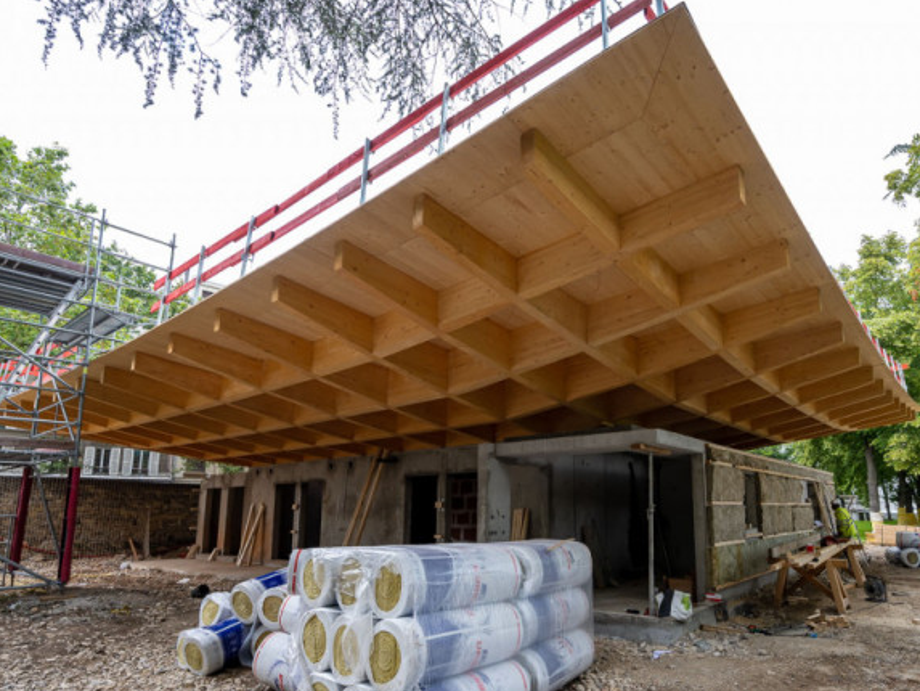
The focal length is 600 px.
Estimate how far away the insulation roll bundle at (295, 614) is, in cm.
512.1
